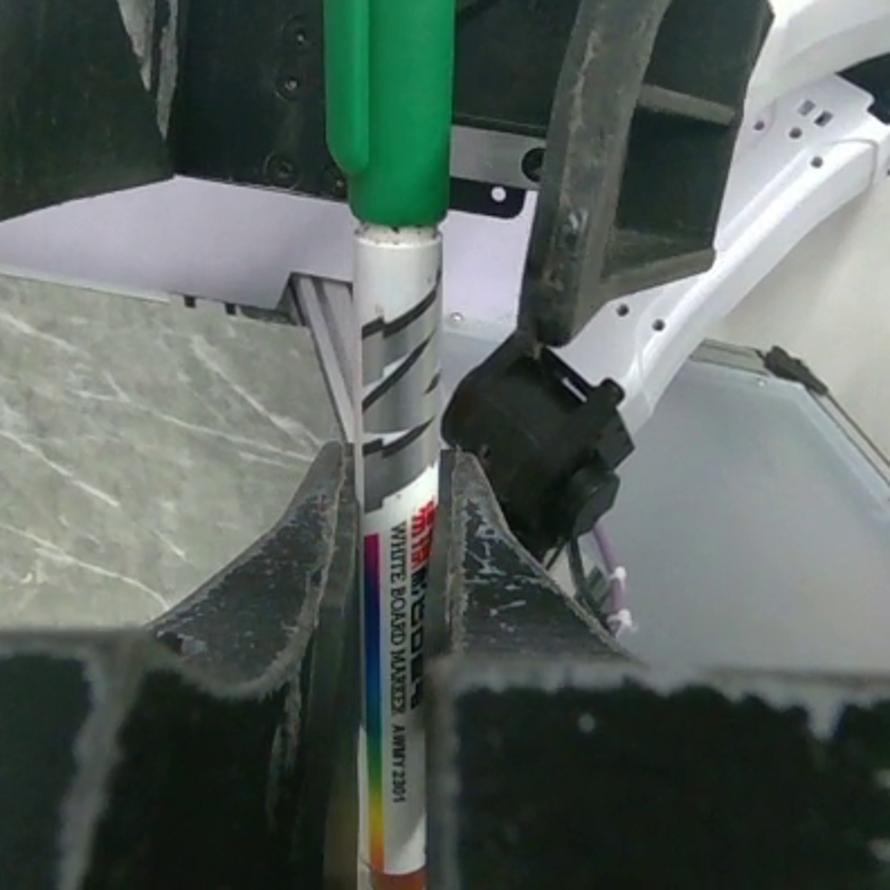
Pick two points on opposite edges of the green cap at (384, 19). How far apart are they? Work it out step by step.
Physical size ≈ 1.2 cm
Opposite edges: (327, 19), (452, 19)
Size in the image = 452 − 327 = 125 px
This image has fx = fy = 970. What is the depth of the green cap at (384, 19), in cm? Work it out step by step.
Depth = focal length × physical size ÷ size in the image = 970 × 1.2 ÷ 125 = 9.3 cm
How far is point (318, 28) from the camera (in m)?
0.163
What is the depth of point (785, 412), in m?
0.916
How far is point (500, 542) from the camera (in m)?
0.101
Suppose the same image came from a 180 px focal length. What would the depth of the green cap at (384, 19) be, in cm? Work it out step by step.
Depth = focal length × physical size ÷ size in the image = 180 × 1.2 ÷ 125 = 1.7 cm
